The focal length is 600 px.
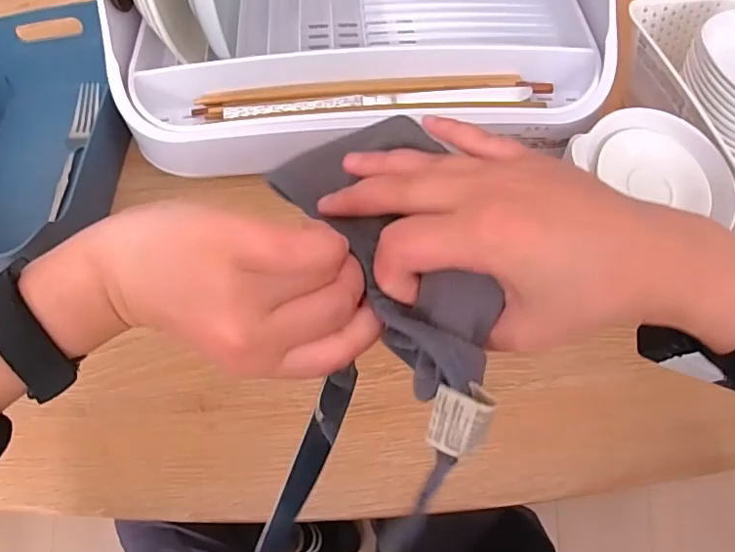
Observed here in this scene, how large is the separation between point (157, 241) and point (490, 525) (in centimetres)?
53.5

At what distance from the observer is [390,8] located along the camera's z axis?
1.623 feet

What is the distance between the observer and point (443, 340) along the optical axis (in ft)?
0.782

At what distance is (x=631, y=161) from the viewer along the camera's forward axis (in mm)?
369

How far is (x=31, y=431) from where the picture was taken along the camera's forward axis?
1.246 feet

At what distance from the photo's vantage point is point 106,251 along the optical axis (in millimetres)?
238

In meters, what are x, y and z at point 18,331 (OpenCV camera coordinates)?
(-0.146, 0.022, 0.220)

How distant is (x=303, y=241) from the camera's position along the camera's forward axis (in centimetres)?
22.1

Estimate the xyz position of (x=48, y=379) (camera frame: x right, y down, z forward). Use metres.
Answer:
(-0.136, 0.044, 0.228)

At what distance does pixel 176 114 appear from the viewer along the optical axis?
43.6 centimetres

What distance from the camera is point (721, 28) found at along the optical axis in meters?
0.371

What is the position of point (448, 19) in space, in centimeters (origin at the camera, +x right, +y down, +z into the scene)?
(7.4, -22.3, 48.7)

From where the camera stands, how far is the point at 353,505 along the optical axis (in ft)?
1.176
